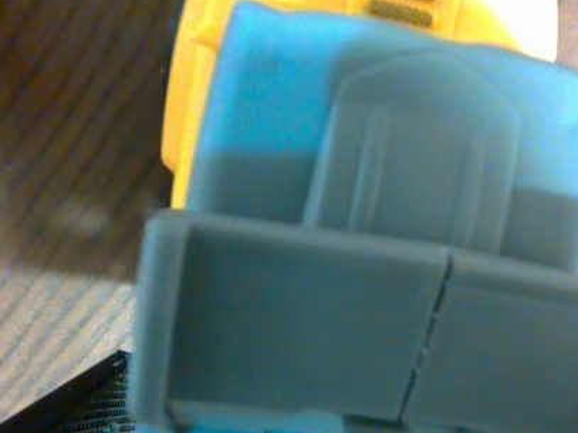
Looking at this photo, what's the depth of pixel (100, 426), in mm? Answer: 78 millimeters
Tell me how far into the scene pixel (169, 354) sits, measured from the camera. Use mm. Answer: 52 millimeters
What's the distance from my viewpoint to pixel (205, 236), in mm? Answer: 49 millimeters
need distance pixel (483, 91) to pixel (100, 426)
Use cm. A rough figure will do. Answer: 8 centimeters
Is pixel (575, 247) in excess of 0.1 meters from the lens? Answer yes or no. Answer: no
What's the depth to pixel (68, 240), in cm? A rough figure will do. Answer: 11 centimeters
